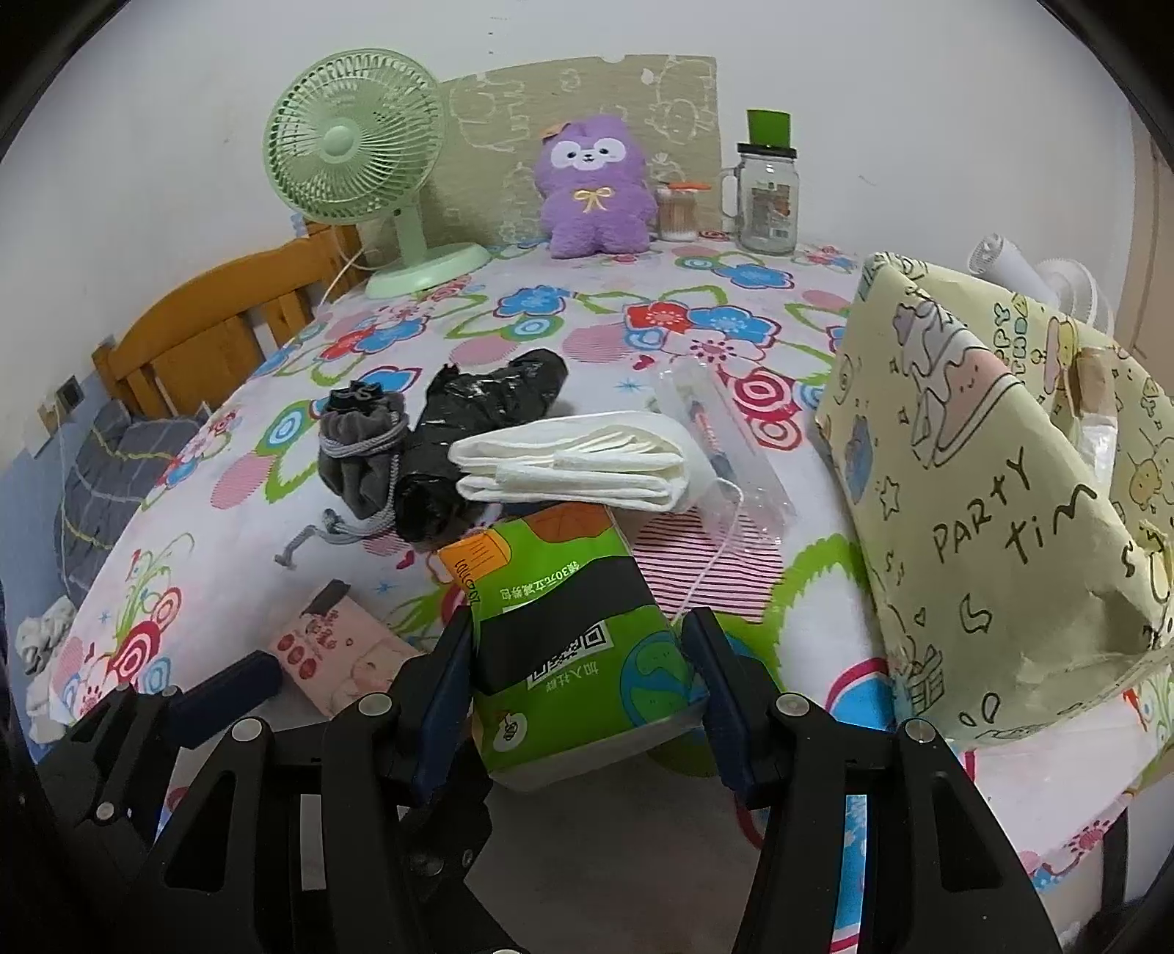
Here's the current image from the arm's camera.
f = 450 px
Input: Guess how far the folded white cloth at column 579, row 470 is from the lens.
(a) 128 mm
(b) 19 mm
(c) 68 mm
(d) 36 mm
Output: (a) 128 mm
Input: Please tell me the depth of the green desk fan at column 360, row 161 as seen from the camera.
(a) 154 mm
(b) 320 mm
(c) 74 mm
Output: (b) 320 mm
Input: Given the table at column 243, row 529 and the purple plush toy at column 594, row 191, return the one closer to the camera.
(a) the table
(b) the purple plush toy
Output: (a) the table
Input: What is the longest dimension of the folded white cloth at column 579, row 470?
(a) 37 mm
(b) 80 mm
(c) 176 mm
(d) 383 mm
Output: (b) 80 mm
Input: Let me know the depth of the green tissue pack at column 569, row 646.
(a) 100 mm
(b) 208 mm
Output: (a) 100 mm
